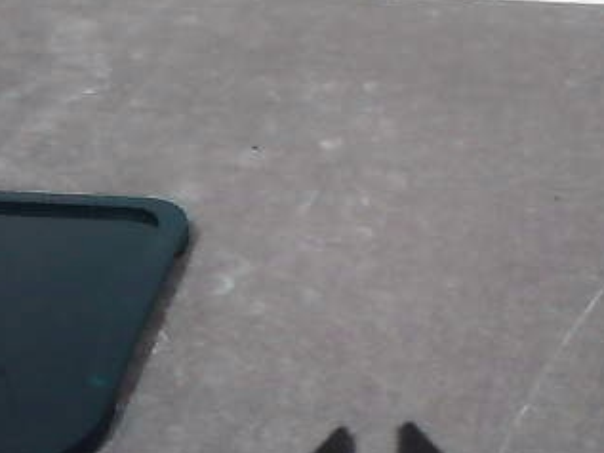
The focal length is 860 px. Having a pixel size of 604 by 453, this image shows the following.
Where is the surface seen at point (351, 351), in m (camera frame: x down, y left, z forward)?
(0.047, -0.018, 0.319)

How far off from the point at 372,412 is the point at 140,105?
10.93 inches

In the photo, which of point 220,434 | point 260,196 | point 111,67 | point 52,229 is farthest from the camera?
point 111,67

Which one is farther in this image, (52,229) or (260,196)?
(260,196)

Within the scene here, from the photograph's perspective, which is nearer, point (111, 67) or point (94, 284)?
point (94, 284)

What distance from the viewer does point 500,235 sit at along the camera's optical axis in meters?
0.389

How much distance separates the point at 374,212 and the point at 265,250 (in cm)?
6.0

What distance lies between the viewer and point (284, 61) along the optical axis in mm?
567

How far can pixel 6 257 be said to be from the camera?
367 millimetres

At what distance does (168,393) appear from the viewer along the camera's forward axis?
302mm

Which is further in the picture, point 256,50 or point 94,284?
point 256,50

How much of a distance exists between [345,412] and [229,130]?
0.746 feet

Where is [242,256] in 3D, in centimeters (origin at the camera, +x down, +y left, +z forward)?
(1.3, 2.5, 37.4)

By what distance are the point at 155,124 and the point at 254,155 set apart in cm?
6.5

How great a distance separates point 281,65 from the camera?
1.840ft

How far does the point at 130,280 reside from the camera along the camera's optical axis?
352 millimetres

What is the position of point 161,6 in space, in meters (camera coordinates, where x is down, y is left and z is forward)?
(-0.163, 0.104, 0.655)

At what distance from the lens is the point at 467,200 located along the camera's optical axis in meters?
0.414

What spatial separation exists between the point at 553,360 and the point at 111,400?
6.25 inches

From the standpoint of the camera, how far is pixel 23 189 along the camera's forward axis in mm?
423

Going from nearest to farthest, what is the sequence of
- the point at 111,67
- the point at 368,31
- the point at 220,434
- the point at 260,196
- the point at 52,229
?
1. the point at 220,434
2. the point at 52,229
3. the point at 260,196
4. the point at 111,67
5. the point at 368,31

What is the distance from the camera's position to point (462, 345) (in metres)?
0.322

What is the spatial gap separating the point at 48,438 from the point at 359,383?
104mm
